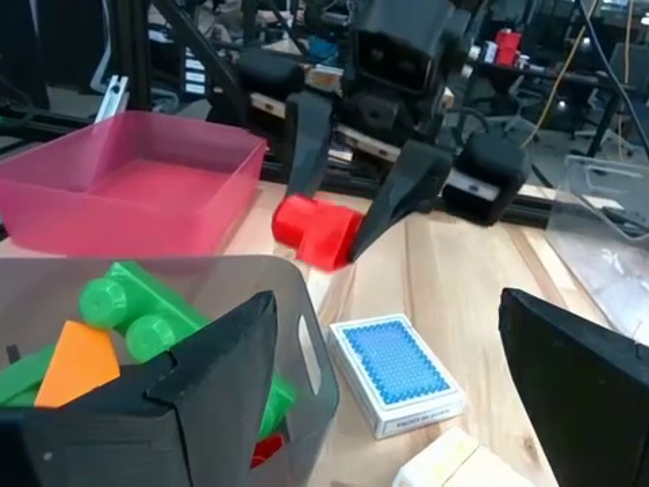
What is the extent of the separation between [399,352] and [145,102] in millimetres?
466

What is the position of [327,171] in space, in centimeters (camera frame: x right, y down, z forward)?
(0.6, -10.1, 62.0)

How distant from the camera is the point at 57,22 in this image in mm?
3077

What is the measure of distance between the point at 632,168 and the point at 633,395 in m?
0.616

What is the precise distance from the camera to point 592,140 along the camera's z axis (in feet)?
12.929

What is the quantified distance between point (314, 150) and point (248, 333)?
0.601 ft

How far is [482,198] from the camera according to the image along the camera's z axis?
272 mm

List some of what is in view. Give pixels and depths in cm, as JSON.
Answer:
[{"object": "blue-backed card", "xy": [392, 364], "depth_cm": 31.6}, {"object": "block", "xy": [317, 232], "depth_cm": 23.5}]

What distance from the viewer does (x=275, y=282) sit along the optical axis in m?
0.298

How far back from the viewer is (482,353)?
1.185 ft

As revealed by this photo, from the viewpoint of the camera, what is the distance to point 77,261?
0.268m

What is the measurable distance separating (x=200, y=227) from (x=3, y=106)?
487 mm

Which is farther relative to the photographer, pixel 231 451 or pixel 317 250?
pixel 317 250

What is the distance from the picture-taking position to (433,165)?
0.803 ft

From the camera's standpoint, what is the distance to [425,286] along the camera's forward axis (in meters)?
0.436

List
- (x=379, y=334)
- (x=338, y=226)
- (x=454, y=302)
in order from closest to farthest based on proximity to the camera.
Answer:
(x=338, y=226)
(x=379, y=334)
(x=454, y=302)

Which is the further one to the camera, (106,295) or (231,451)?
(106,295)

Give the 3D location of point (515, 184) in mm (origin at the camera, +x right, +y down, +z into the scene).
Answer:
(111, -34, 249)
